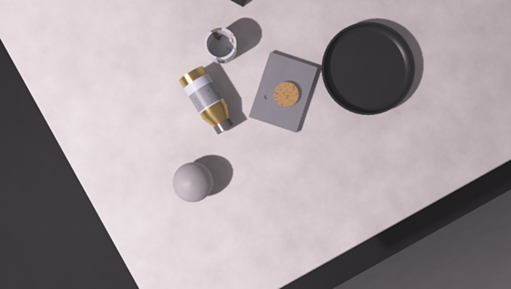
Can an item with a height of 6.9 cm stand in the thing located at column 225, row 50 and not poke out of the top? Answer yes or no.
no
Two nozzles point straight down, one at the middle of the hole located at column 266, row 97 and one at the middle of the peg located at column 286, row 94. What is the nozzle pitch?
3.1 cm
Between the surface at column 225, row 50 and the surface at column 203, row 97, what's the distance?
9.2 cm
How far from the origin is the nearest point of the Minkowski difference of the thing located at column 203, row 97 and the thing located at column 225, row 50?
1.7 cm
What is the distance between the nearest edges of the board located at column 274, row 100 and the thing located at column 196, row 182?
10.4 cm
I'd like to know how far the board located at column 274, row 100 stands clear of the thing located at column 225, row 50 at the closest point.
5.0 cm
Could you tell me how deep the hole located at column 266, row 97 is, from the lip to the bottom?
0.3 cm
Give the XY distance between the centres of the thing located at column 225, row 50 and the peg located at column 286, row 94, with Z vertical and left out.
12.5 cm
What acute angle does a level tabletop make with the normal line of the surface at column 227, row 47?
90 degrees
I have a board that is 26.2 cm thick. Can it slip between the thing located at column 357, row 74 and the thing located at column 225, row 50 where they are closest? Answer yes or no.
no
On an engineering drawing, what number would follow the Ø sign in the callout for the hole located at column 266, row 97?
0.7 cm
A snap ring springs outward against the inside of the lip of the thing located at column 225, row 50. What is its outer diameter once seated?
4.1 cm
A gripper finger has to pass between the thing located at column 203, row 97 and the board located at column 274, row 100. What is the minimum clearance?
2.7 cm
